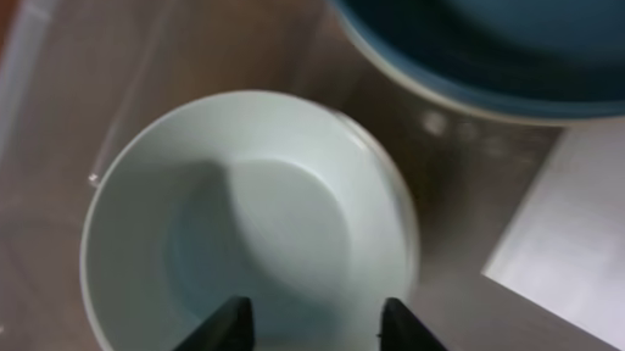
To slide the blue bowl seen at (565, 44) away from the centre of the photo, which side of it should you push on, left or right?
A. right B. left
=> B.
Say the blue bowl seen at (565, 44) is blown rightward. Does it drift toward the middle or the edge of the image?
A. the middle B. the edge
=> B.
